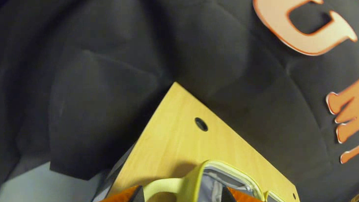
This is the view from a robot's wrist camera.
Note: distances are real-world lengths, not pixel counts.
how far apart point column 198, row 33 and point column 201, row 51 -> roughly 7.2 centimeters
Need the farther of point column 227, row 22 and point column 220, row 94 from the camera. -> point column 220, row 94
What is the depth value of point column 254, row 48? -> roughly 44.3 centimeters
